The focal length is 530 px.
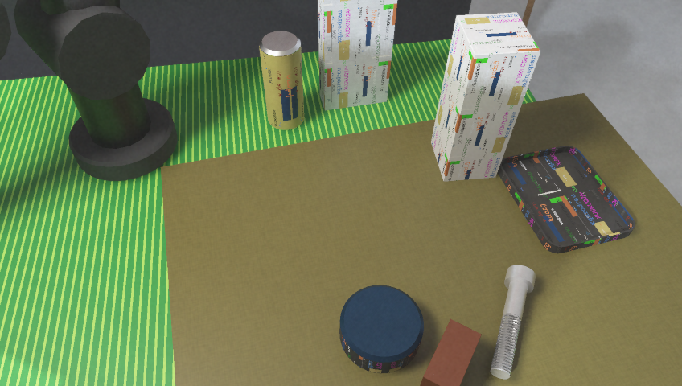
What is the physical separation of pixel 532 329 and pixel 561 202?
19.0cm

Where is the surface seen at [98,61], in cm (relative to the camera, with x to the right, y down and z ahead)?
(-26.0, -14.1, 57.2)

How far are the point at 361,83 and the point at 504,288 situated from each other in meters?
0.351

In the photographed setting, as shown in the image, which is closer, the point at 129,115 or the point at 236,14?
the point at 129,115

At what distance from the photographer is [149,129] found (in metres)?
0.706

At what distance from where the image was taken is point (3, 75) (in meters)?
0.981

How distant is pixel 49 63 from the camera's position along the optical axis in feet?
1.849

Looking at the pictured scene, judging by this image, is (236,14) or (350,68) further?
(236,14)

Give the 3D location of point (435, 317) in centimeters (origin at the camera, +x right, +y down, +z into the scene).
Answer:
(10.2, 13.5, 57.7)

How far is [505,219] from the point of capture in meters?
0.664

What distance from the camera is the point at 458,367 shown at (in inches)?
19.26

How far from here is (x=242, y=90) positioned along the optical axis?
0.821m

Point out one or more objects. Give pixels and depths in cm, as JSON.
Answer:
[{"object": "box", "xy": [482, 93], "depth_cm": 59.3}, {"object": "bolt", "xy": [511, 318], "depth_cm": 55.0}, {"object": "can", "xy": [282, 79], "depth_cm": 69.0}]

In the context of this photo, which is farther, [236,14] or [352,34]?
[236,14]

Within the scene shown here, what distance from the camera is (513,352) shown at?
53.0cm

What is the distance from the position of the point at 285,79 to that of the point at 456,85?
220mm

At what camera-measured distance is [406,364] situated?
1.758ft

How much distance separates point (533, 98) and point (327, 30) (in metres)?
0.346
